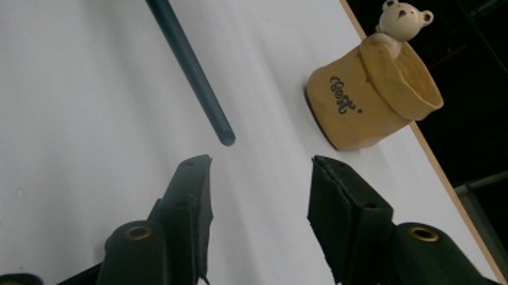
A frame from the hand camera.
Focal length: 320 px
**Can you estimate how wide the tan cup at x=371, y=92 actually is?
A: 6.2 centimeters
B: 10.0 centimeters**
B

